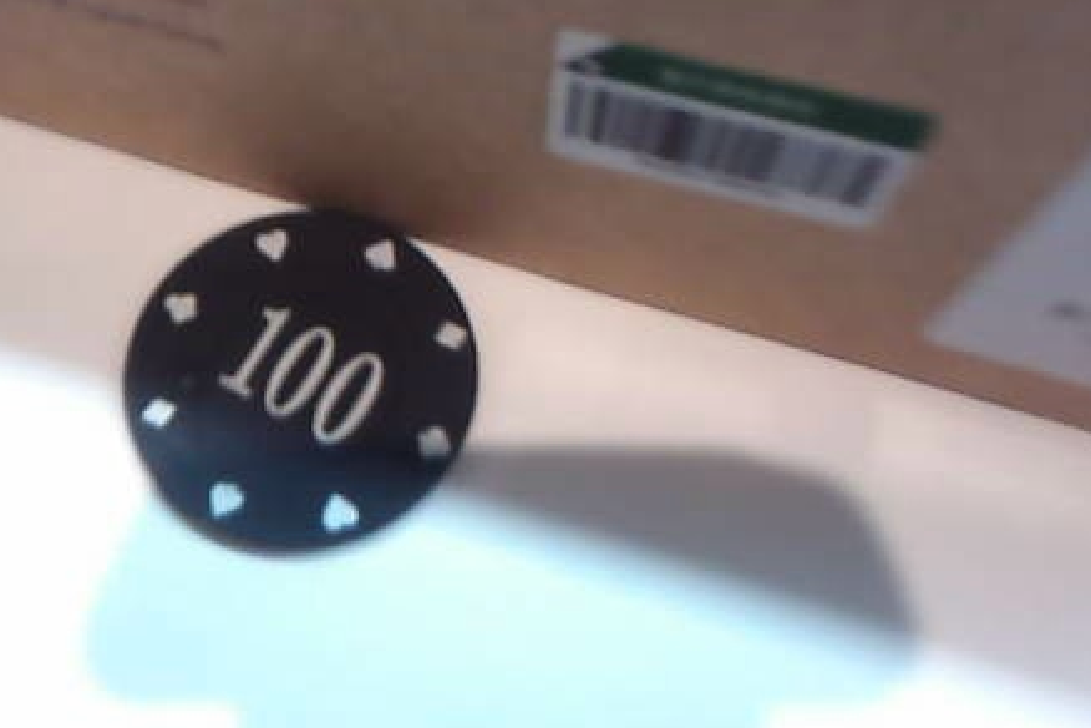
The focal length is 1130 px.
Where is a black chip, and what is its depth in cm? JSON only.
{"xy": [300, 362], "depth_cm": 12.4}
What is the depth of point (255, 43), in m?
0.102
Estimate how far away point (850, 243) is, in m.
0.100
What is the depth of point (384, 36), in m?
0.095
